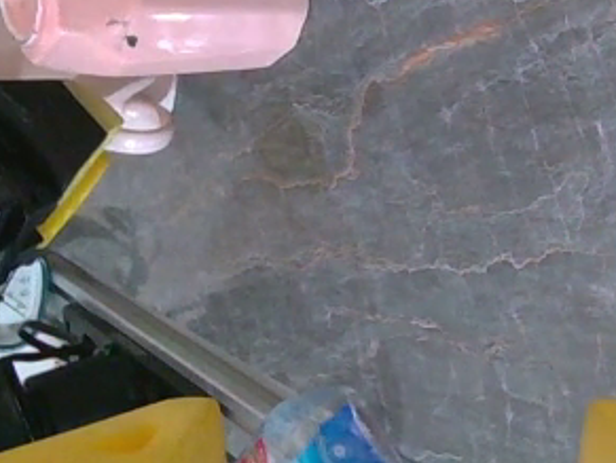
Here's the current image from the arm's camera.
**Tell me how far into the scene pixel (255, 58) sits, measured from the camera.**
37.4 cm

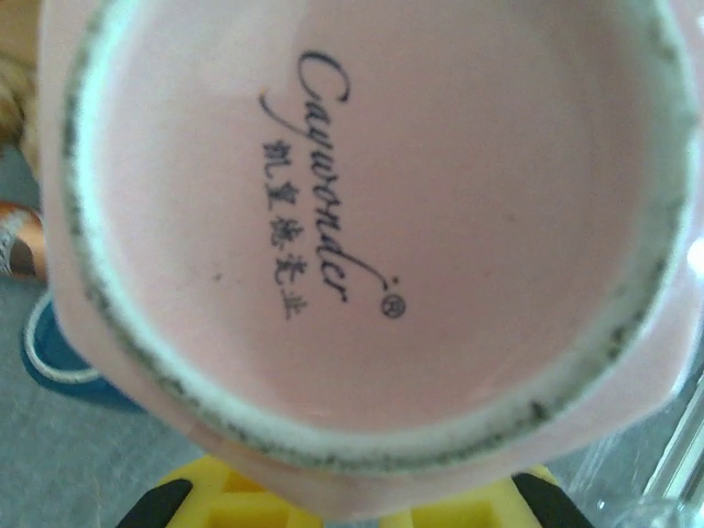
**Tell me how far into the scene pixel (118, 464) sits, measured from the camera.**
30.4 cm

